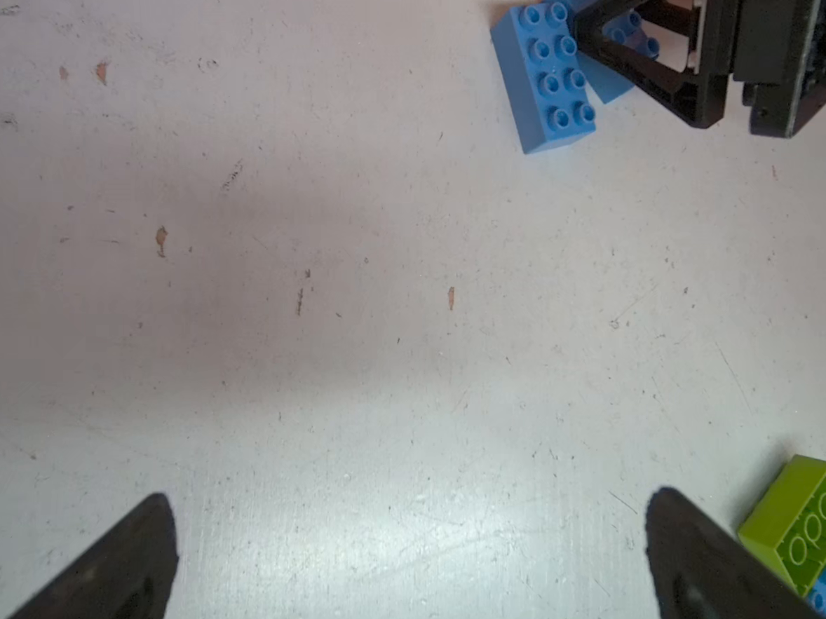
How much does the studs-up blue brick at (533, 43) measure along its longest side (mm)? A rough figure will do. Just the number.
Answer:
65
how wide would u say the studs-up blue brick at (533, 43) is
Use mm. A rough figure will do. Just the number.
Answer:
36
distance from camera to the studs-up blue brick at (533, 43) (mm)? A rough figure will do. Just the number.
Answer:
225
